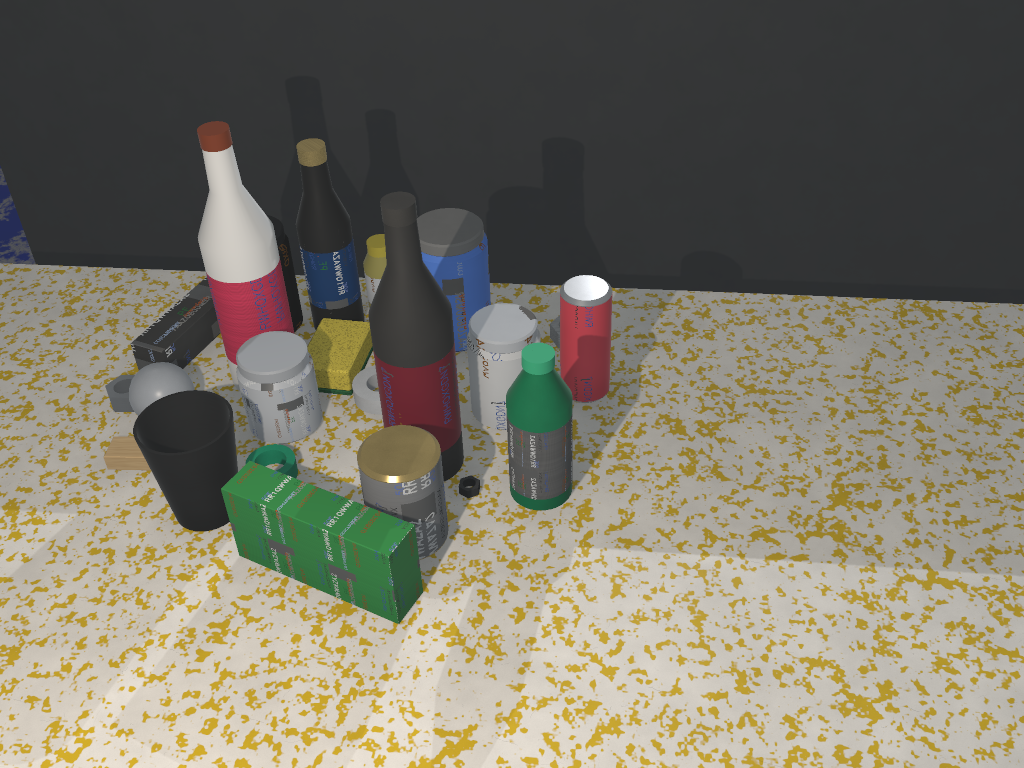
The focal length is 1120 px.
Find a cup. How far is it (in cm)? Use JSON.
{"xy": [192, 469], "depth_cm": 100.8}
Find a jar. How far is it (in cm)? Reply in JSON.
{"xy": [497, 357], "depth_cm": 110.5}
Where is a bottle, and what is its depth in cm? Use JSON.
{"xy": [326, 241], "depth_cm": 122.2}
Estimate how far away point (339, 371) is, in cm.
120.2
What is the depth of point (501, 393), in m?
1.131
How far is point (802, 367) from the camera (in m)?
1.234
